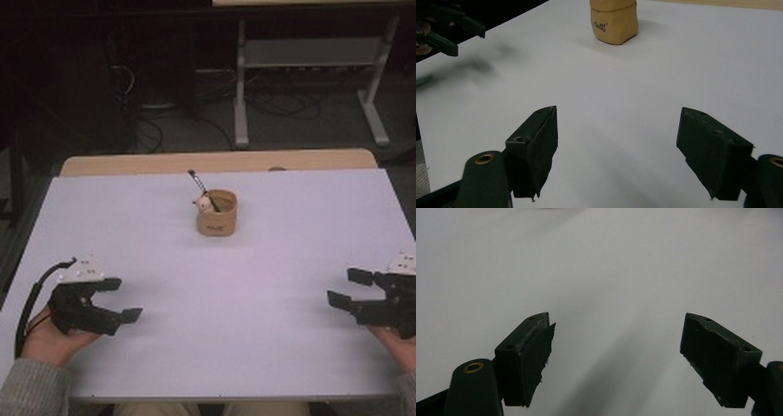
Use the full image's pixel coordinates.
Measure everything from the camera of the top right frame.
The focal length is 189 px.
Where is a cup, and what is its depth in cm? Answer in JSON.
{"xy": [614, 21], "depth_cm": 29.5}
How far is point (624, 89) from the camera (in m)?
0.243
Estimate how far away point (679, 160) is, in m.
0.163
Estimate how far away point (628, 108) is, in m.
0.219
